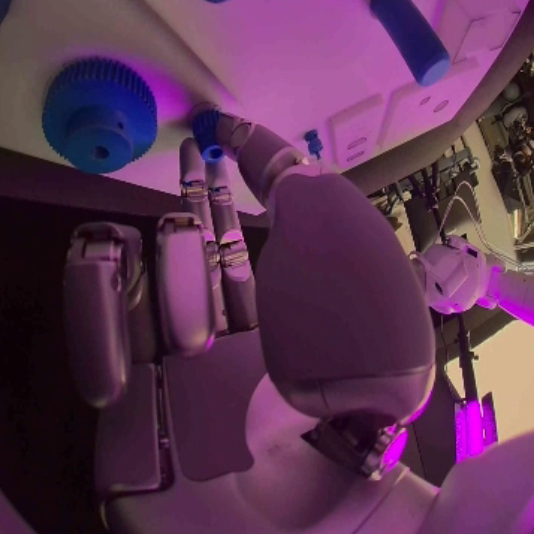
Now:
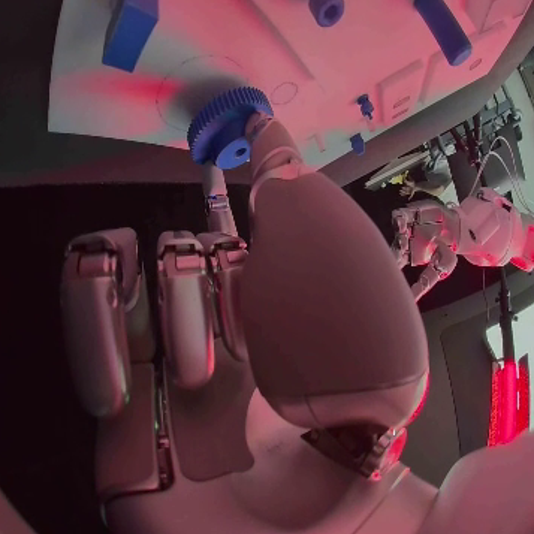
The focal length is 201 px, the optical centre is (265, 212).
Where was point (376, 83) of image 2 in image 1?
[327, 117]
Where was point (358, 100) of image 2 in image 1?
[305, 136]
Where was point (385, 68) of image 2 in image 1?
[337, 98]
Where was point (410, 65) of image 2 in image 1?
[368, 99]
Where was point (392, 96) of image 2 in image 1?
[346, 135]
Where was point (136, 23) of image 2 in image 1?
moved
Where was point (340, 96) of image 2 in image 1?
[281, 129]
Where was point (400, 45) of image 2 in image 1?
[355, 70]
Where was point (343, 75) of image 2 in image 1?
[280, 101]
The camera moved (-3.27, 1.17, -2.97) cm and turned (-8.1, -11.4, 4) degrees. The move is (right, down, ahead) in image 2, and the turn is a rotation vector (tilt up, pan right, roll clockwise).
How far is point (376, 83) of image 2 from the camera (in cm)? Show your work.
Same point in image 1: (327, 117)
Lens distortion: too large to triangulate
Depth by eye ≈ 16.4 cm
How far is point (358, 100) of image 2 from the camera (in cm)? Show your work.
Same point in image 1: (305, 136)
Lens distortion: too large to triangulate
Depth by eye ≈ 18.6 cm
